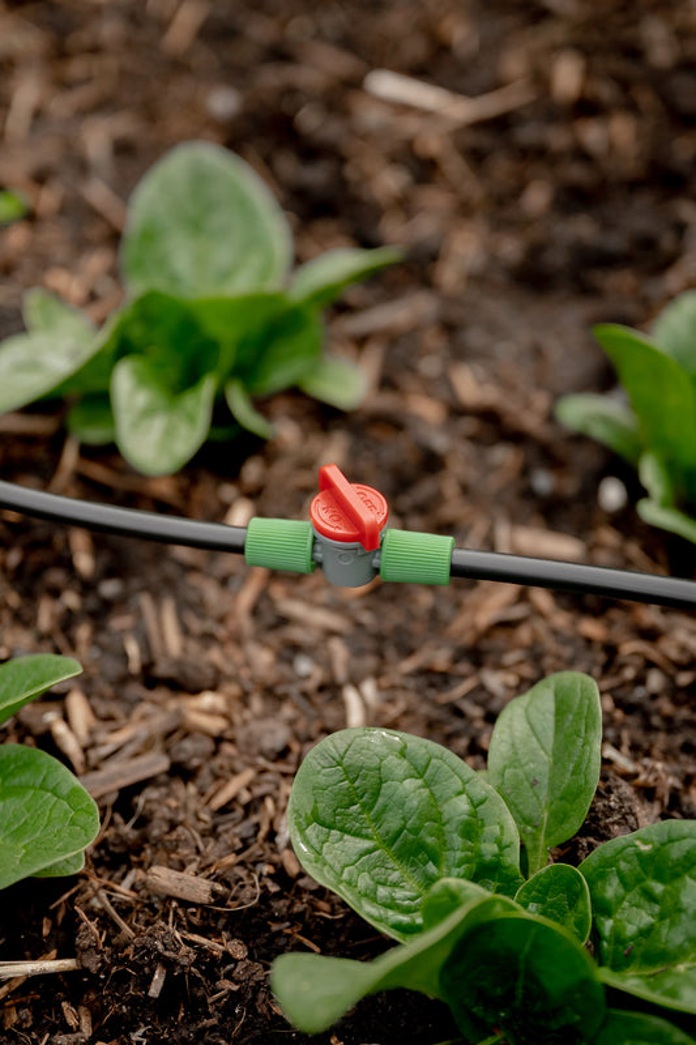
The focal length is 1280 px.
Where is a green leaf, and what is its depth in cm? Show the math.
Pixel: (354, 981)
Edges: (281, 1005), (513, 908)
Size in the image = √((513 - 281)² + (1005 - 908)²) = 251 px
Real size ≈ 4.8 cm
Depth = focal length × real size / size in the image = 1280 × 4.8 / 251 = 24.5 cm
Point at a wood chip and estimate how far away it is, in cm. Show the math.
Pixel: (447, 98)
Edges: (363, 88), (530, 101)
Size in the image = √((530 - 363)² + (101 - 88)²) = 168 px
Real size ≈ 6.4 cm
Depth = focal length × real size / size in the image = 1280 × 6.4 / 168 = 48.8 cm
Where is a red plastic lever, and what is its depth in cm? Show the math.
Pixel: (348, 510)
Edges: (319, 482), (379, 538)
Size in the image = √((379 - 319)² + (538 - 482)²) = 82 px
Real size ≈ 1.9 cm
Depth = focal length × real size / size in the image = 1280 × 1.9 / 82 = 29.7 cm
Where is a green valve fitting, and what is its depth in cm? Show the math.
Pixel: (415, 557)
Edges: (380, 554), (451, 559)
Size in the image = √((451 - 380)² + (559 - 554)²) = 71 px
Real size ≈ 1.6 cm
Depth = focal length × real size / size in the image = 1280 × 1.6 / 71 = 28.8 cm
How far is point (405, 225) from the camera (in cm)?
46.9
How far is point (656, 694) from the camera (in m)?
0.347
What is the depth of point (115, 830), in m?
0.320
